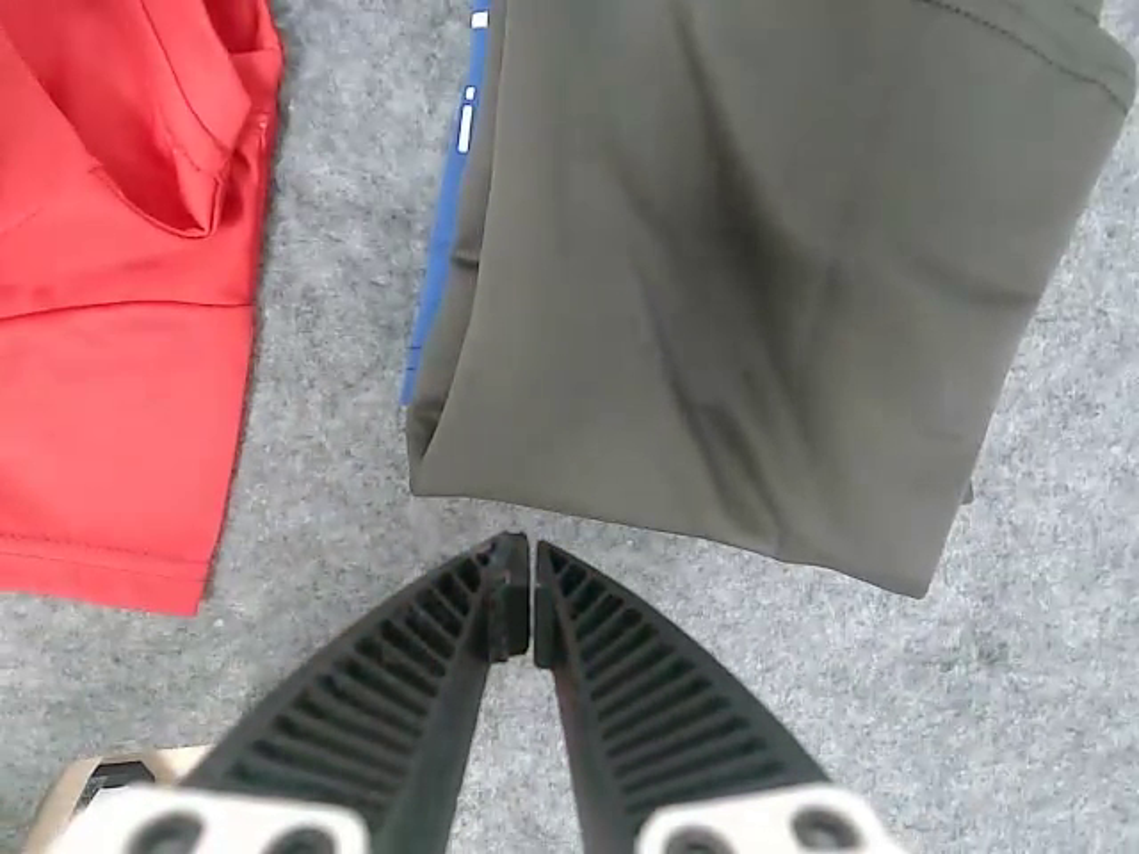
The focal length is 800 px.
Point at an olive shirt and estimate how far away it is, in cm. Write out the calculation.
Location: (764, 267)
Edges: (462, 186), (1035, 304)
Size in the image = √((1035 - 462)² + (304 - 186)²) = 585 px
Actual size ≈ 14.4 cm
Distance = focal length · actual size / size in the image = 800 · 14.4 / 585 = 19.7 cm
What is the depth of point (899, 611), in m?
0.305
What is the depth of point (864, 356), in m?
0.199
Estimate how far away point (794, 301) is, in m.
0.205
